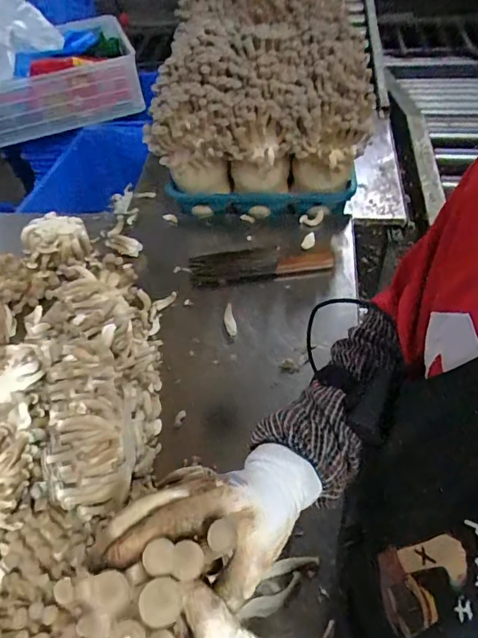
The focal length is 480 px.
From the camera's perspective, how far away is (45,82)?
147.0cm

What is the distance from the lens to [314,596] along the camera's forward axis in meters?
0.613

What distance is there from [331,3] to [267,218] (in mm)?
646

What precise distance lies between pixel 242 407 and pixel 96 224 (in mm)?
594

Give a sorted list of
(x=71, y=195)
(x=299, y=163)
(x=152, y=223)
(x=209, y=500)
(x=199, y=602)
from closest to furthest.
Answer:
(x=199, y=602) → (x=209, y=500) → (x=299, y=163) → (x=152, y=223) → (x=71, y=195)

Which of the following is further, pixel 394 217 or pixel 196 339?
pixel 394 217

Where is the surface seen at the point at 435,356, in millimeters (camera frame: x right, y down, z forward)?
(147, 28, 359)

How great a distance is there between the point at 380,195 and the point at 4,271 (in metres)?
0.865

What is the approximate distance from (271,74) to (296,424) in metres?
0.870

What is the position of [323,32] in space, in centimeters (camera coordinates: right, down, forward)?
(20.4, -68.7, 114.9)

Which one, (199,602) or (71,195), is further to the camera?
(71,195)

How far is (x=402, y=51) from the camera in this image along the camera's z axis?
2.511 metres

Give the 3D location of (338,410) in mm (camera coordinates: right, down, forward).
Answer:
(90, 82, 434)

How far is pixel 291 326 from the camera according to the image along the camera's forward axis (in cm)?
87.8

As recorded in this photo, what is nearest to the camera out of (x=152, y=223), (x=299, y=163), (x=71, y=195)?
(x=299, y=163)

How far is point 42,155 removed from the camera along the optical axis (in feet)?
5.358

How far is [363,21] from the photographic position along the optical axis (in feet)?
5.763

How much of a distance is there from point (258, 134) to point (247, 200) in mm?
162

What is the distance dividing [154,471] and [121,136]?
1.302 metres

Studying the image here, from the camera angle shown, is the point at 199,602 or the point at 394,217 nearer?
the point at 199,602

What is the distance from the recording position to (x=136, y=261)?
1.016 metres

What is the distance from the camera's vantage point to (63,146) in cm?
163.1

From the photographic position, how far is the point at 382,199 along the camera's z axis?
1.166 metres
